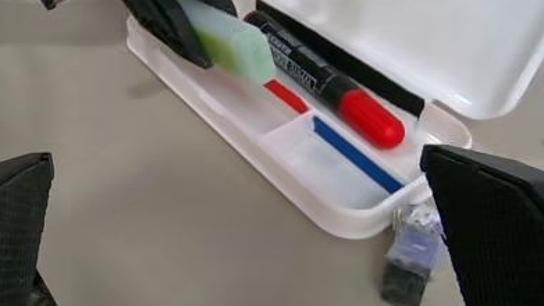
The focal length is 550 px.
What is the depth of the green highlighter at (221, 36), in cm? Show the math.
Physical span ≈ 2.2 cm
Endpoints: (210, 59), (232, 16)
Span in the image = √((232 - 210)² + (59 - 16)²) = 48 px
Depth = focal length · physical span / span in the image = 550 · 2.2 / 48 = 25.2 cm
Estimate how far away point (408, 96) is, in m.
0.266
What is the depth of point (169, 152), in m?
0.267
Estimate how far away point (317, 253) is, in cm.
22.0
